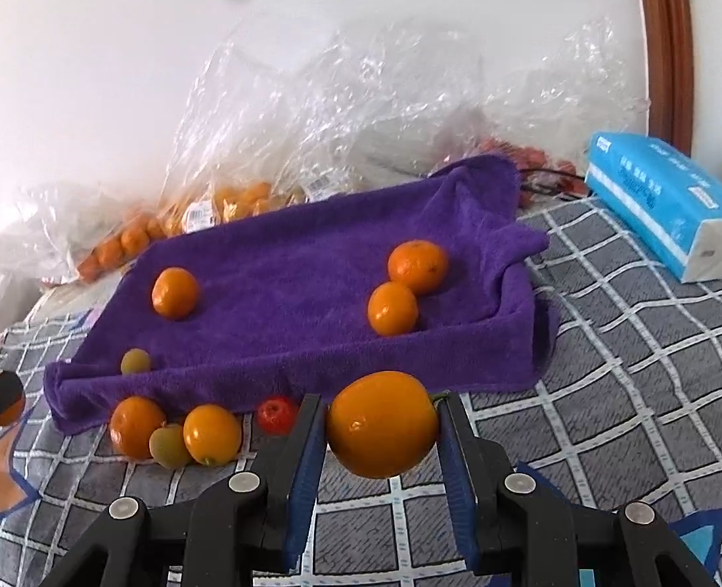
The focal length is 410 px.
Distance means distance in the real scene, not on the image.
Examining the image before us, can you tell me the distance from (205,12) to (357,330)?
45.5 cm

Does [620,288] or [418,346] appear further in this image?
[620,288]

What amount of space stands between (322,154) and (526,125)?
0.749 feet

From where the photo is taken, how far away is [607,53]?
0.331 m

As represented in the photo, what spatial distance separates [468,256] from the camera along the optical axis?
0.295 meters

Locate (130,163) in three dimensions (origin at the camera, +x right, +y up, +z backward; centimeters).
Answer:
(-34.6, 19.5, -51.4)

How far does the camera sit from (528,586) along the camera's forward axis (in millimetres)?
48

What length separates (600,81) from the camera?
34.6 cm

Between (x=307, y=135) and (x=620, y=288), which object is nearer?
(x=620, y=288)

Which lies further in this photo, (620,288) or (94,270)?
(94,270)

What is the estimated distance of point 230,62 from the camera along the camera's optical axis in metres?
0.366

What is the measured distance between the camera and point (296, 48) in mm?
434

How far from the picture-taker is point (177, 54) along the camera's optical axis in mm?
431

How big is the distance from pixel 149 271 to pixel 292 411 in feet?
0.808

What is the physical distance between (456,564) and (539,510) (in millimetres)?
100

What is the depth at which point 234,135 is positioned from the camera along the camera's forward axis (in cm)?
43.6

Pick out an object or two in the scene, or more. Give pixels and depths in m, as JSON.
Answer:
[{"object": "blue tissue pack", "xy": [671, 204], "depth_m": 0.215}, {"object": "small red fruit", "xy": [278, 415], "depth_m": 0.207}]

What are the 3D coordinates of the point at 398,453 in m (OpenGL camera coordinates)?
(0.010, -0.043, -0.104)
